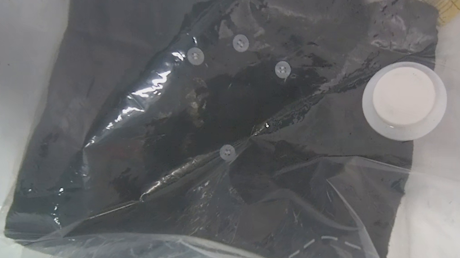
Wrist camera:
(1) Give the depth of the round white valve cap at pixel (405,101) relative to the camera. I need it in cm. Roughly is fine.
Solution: It's 20 cm away.
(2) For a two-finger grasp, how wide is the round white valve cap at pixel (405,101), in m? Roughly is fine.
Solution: Something like 0.06 m.
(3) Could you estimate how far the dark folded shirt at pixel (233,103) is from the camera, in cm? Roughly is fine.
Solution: Its depth is about 21 cm.
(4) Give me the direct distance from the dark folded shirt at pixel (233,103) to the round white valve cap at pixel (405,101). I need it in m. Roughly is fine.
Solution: Just about 0.11 m.
